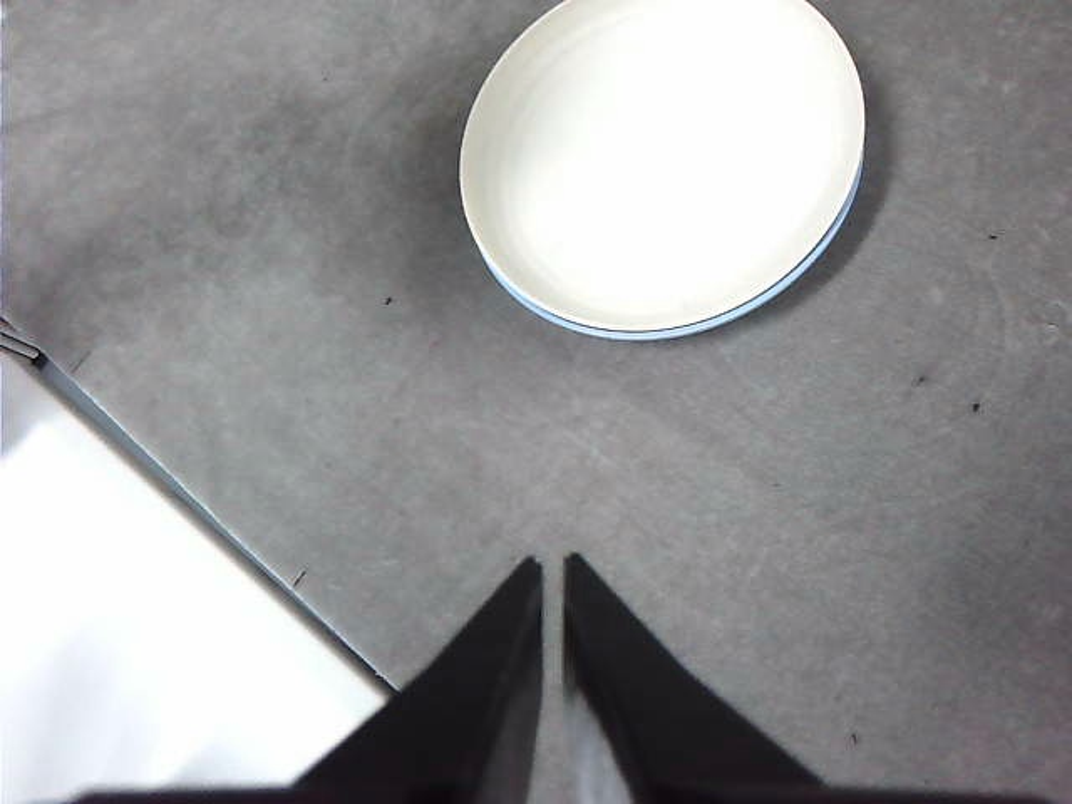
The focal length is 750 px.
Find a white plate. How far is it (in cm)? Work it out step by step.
Position in the image: (664, 149)
Opposite edges: (461, 169), (860, 169)
Size in the image = 860 - 461 = 399 px
Physical size ~ 19.8 cm
Depth = focal length * physical size / size in the image = 750 * 19.8 / 399 = 37.2 cm
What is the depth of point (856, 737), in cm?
29.9
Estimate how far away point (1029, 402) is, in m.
0.32
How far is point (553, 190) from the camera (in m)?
0.41
